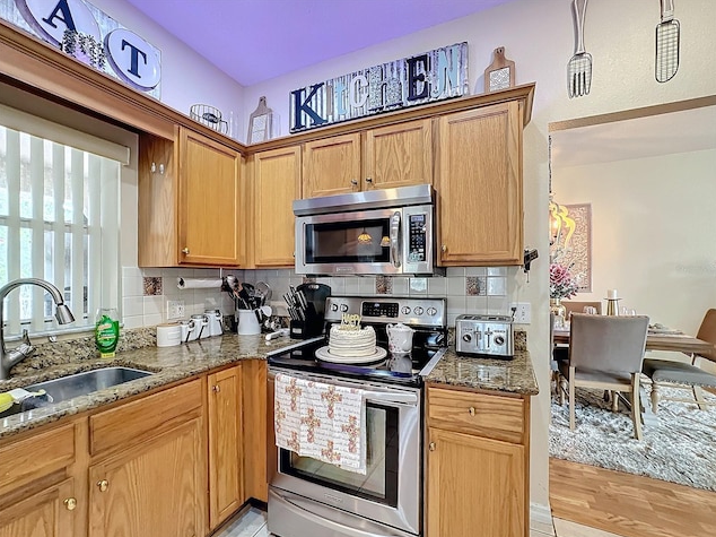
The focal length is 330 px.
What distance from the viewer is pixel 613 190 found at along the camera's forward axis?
14.7ft

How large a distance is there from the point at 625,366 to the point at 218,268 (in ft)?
10.6

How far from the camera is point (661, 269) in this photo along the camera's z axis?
4.24 m

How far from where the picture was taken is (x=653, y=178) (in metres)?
4.27

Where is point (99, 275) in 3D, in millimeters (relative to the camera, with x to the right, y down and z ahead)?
(-1389, 36, 1796)

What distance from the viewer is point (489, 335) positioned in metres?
1.62

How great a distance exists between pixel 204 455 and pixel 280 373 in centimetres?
50

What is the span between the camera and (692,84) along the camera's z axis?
5.15 feet

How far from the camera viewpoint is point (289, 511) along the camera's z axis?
1628 mm

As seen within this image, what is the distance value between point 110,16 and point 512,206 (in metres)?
2.38

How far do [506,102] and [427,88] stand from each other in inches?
22.3

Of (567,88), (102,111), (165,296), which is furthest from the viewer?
(165,296)

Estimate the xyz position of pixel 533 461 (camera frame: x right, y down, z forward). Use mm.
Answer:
(965, 1062, 1834)

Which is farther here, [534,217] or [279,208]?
[279,208]

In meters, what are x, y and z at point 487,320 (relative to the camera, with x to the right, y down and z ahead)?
(0.64, 0.26, 1.65)

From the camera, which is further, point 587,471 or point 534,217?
point 587,471

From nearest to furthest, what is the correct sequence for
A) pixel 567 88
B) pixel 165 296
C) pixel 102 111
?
pixel 102 111
pixel 567 88
pixel 165 296

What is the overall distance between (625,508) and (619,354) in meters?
1.19

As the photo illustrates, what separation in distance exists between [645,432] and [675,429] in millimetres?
320

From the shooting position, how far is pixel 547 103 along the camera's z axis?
182 cm

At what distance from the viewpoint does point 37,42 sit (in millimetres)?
1257

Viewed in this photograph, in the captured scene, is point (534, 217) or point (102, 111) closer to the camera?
point (102, 111)

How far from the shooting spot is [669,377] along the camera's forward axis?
2.75 metres
